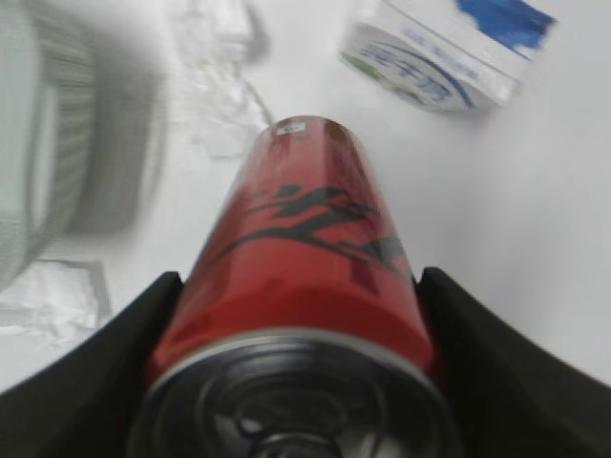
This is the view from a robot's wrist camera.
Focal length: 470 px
Query: which one closer to camera, the can seen at x=305, y=268 or the white-and-blue milk carton seen at x=445, y=52?
Result: can
Query: which one closer to camera, pixel x=211, y=198 or pixel x=196, y=371?
Result: pixel x=196, y=371
Query: which one closer to camera, pixel x=140, y=278 or pixel x=360, y=279?
Result: pixel x=360, y=279
Query: which one closer to camera, pixel x=455, y=438 or pixel x=24, y=77?
Result: pixel x=455, y=438
Query: Give me the depth of pixel x=512, y=318. Give it in inches.
Result: 12.1
Query: Measure pixel x=196, y=371 to the white-and-blue milk carton seen at x=445, y=52, straight line. Give it in inches.
Result: 5.8
